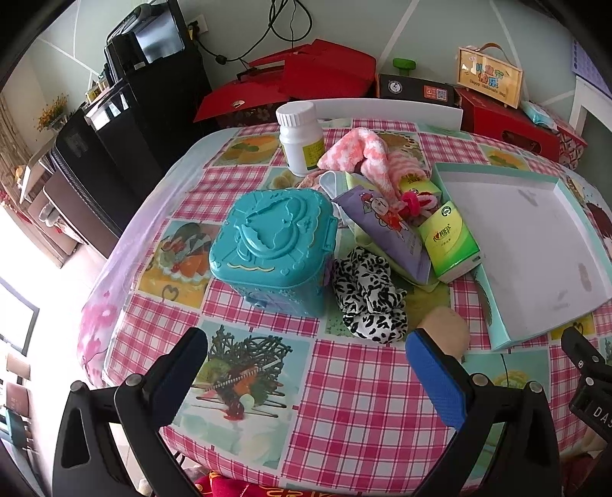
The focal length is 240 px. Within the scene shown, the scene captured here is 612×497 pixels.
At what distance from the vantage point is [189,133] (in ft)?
1.902

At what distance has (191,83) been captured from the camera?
514 mm

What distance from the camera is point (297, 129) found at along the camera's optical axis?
25.2cm

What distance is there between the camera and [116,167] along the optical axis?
47.8 cm

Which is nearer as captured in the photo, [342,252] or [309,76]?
[342,252]

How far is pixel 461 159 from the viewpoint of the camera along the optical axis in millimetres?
291

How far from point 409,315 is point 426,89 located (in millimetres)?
478

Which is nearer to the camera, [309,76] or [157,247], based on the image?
[157,247]

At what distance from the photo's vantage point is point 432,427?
124 mm

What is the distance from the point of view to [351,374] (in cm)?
16.7

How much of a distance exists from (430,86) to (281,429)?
0.611 m

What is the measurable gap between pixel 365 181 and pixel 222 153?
29.8 cm

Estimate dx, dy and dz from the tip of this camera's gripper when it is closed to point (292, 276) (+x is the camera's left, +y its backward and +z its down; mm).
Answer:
(7, -1, -27)

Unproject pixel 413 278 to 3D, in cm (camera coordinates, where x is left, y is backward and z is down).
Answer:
(-8.7, -17.4, 1.2)

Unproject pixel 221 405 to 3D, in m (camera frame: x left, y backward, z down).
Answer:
(0.071, -0.164, 0.121)

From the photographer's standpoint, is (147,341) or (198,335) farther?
(147,341)

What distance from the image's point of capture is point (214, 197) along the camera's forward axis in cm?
32.1

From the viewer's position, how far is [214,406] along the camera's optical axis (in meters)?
0.164

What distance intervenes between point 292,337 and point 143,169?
77.1 cm

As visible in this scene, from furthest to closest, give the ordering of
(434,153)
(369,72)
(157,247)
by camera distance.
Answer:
1. (369,72)
2. (434,153)
3. (157,247)

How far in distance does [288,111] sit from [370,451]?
0.346 meters

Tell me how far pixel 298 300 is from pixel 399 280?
0.332 feet

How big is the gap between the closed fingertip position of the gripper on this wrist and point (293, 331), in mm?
72

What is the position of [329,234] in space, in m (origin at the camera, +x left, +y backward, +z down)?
(-0.016, -0.148, -0.018)

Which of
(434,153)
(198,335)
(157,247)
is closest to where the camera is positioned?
(198,335)

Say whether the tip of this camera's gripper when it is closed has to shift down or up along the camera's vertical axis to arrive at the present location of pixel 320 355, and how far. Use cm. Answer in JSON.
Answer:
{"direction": "down", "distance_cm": 4.1}

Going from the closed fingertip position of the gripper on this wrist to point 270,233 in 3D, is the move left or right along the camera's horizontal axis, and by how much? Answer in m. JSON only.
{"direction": "left", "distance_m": 0.021}
